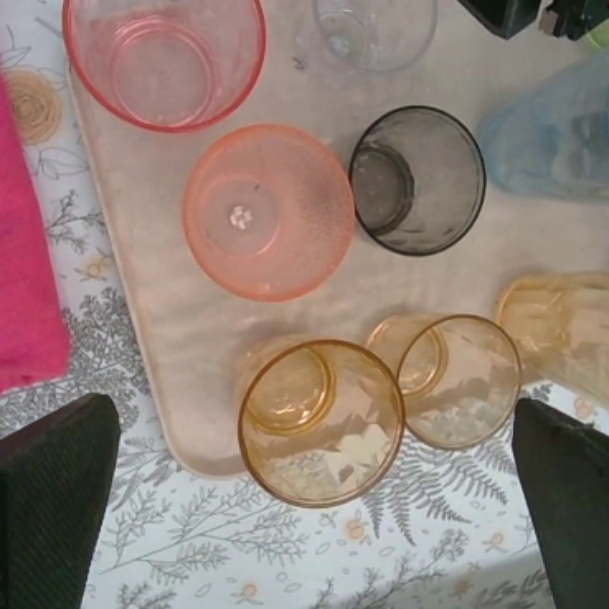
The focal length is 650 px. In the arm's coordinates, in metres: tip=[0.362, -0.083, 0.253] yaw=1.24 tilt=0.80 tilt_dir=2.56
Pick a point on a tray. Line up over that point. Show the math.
Tray: pixel (198, 352)
Where the gripper would land: (214, 318)
Gap right in the picture ≈ -0.009 m
Gap up in the picture ≈ -0.020 m
Picture right, in the arm's axes = (cos(yaw), sin(yaw)) = (cos(1.24), sin(1.24)) = (0.325, 0.946)
Picture up, in the arm's axes = (-sin(yaw), cos(yaw)) = (-0.946, 0.325)
Move = gap right × picture right + gap up × picture up = -0.009 × (0.325, 0.946) + (-0.020) × (-0.946, 0.325) = (0.016, -0.015) m
New position = tip + move = (0.362, -0.083) + (0.016, -0.015) = (0.378, -0.098) m
Length of the move = √(0.016² + (-0.015)²) = 0.022 m
Lined up already (within 0.02 m)? 0.022 ≥ 0.02, so no
